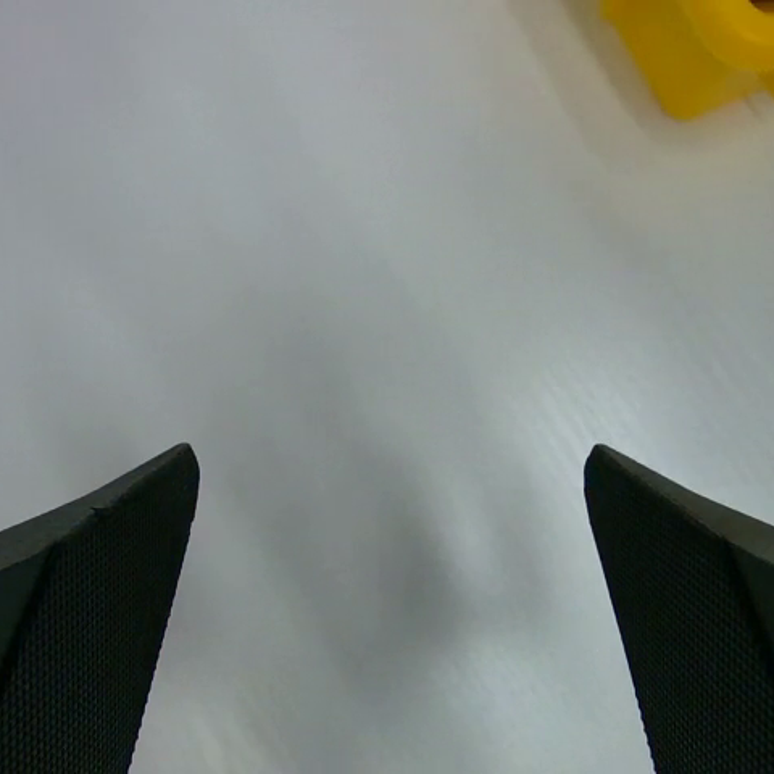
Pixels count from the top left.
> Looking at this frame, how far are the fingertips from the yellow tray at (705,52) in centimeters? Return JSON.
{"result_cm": 18.2}
